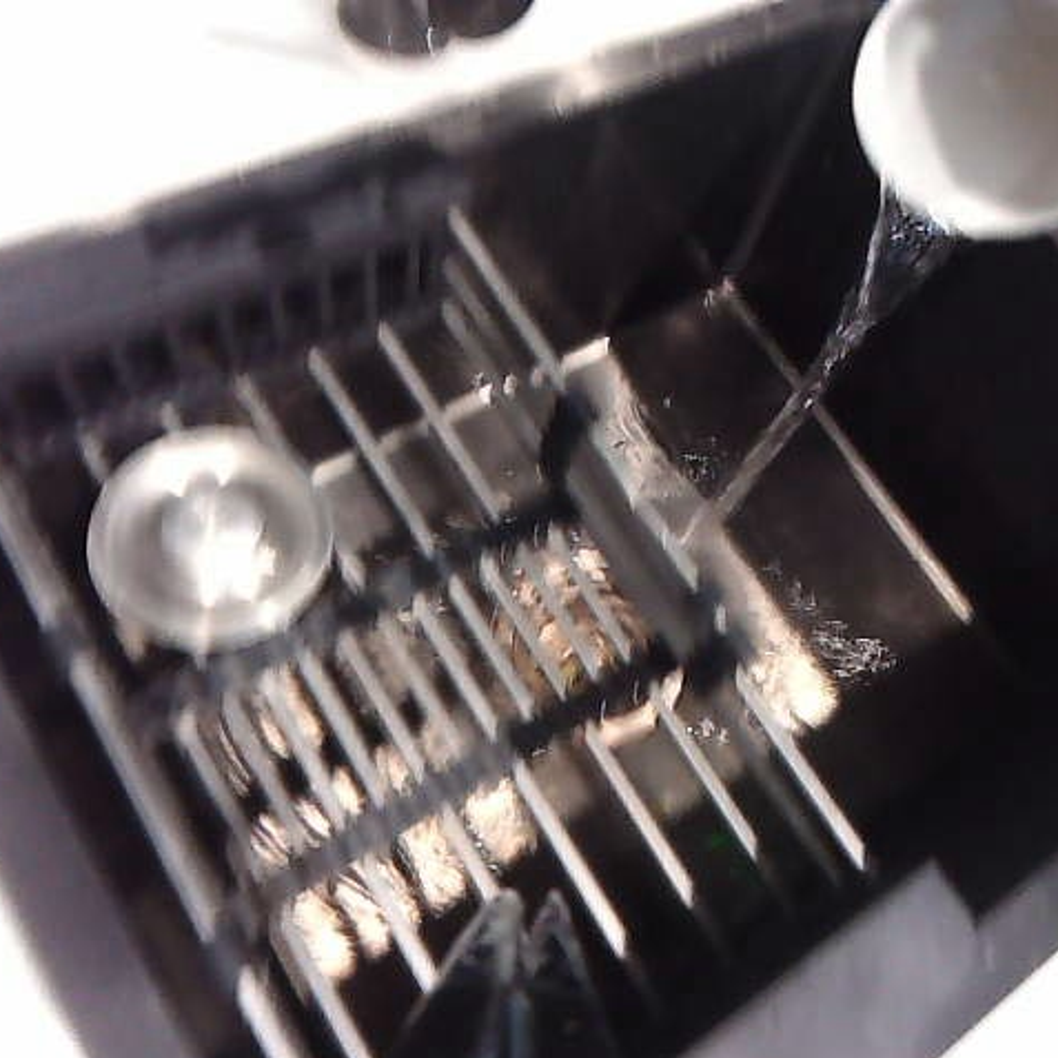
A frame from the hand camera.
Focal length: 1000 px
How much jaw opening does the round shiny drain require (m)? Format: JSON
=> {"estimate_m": 0.089}
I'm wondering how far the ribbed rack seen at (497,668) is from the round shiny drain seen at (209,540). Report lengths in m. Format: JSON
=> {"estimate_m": 0.120}
